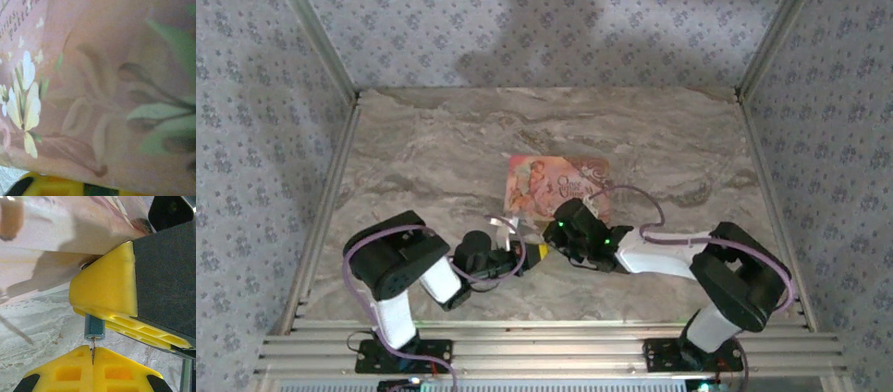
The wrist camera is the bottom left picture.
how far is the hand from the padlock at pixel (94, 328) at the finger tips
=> My estimate: 1.6 cm.
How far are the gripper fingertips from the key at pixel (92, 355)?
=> I'd put it at 1.5 cm.
